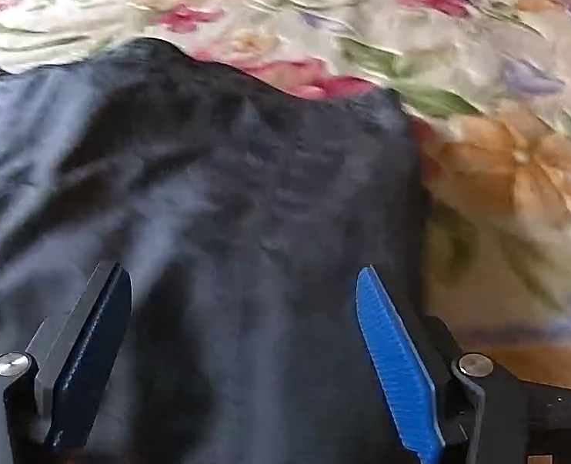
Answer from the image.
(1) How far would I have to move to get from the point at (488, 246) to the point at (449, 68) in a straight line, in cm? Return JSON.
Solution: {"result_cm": 26.9}
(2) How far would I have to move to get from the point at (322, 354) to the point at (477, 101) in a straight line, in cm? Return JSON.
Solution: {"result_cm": 33.9}
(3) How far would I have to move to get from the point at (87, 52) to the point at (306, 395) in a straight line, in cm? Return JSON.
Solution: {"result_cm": 50.2}
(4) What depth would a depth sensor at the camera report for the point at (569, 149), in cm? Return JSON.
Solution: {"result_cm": 37.9}
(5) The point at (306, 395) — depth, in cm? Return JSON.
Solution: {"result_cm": 18.4}
